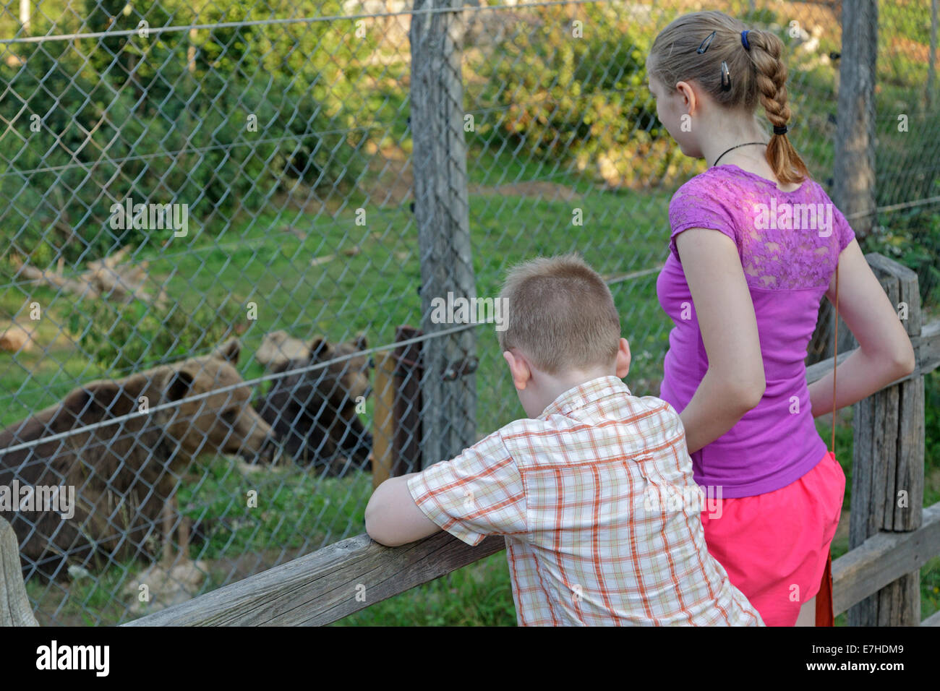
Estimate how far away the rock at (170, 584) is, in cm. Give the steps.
Edge pixels: (123, 596), (208, 567)
Actual size ≈ 37.5 cm
Size in pixels = √((208 - 123)² + (596 - 567)²) = 90 px
Focal length ≈ 900 px
Distance = focal length × actual size / size in pixels = 900 × 37.5 / 90 = 375.0 cm
